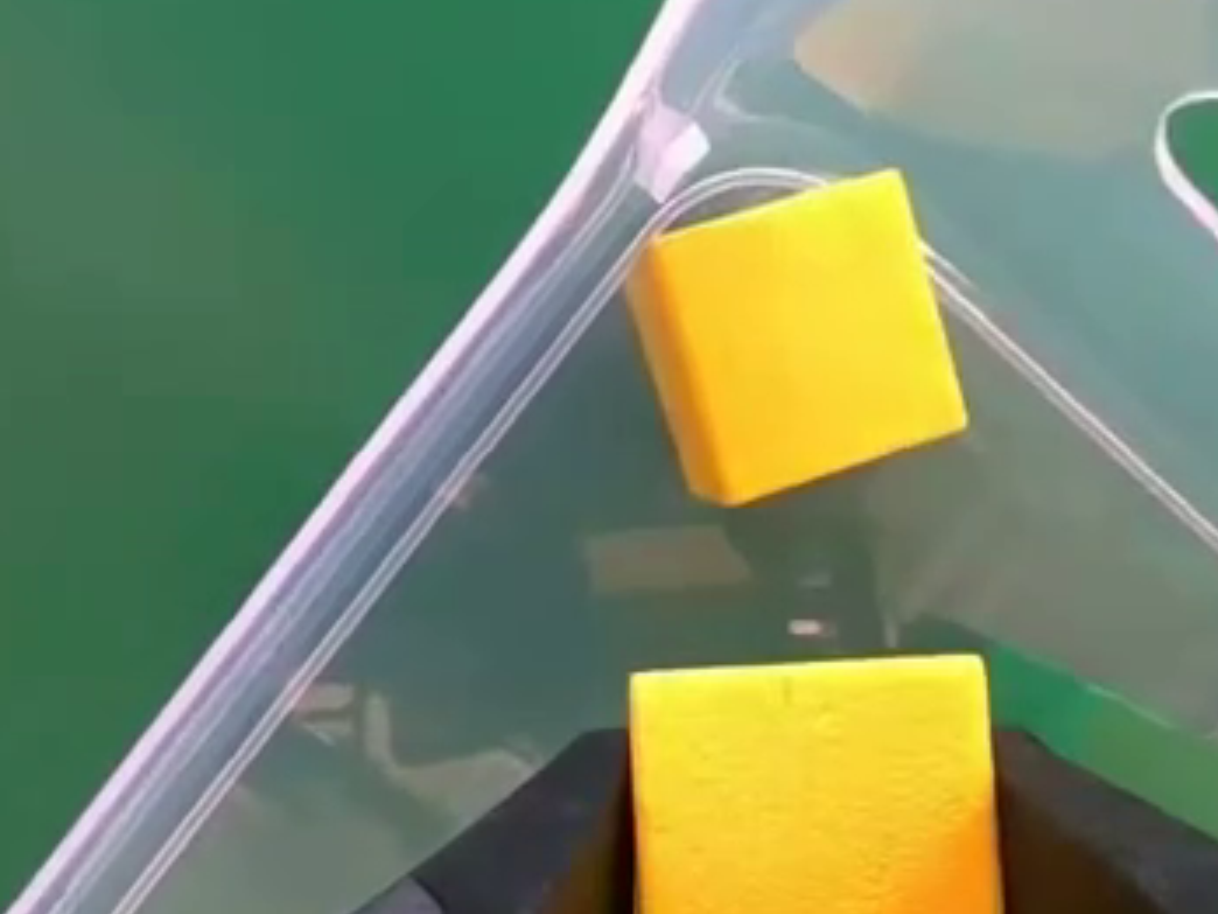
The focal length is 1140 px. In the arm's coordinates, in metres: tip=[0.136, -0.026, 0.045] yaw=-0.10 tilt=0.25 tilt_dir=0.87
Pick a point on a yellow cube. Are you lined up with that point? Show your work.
Yellow cube: pixel (813, 849)
Going straight down, the gripper lands at: (816, 771)
Error right in the image ≈ -0.005 m
Error up in the image ≈ 0.000 m
Image right, in the arm's axes = (cos(yaw), sin(yaw)) = (cos(-0.10), sin(-0.10)) = (0.995, -0.100)
Image up, in the arm's axes = (-sin(yaw), cos(yaw)) = (0.100, 0.995)
Move = error right * image right + error up * image up = -0.005 * (0.995, -0.100) + 0.000 * (0.100, 0.995) = (-0.005, 0.001) m
New position = tip + move = (0.136, -0.026) + (-0.005, 0.001) = (0.131, -0.025) m
Distance to move = sqrt((-0.005)^2 + 0.001^2) = 0.005 m
Lined up (within 0.02 m)? 0.005 < 0.02, so yes
